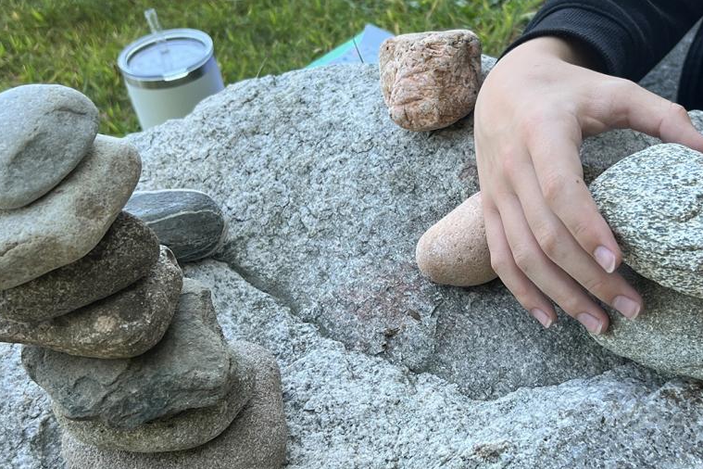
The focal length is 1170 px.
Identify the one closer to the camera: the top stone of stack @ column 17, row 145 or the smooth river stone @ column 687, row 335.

the top stone of stack

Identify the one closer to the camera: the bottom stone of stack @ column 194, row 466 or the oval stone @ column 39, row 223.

the oval stone

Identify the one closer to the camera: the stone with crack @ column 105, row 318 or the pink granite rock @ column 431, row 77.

the stone with crack

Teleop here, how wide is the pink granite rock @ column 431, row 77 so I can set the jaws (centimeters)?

roughly 8.0cm

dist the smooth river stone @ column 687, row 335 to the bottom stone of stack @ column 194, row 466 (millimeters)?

roughly 289mm

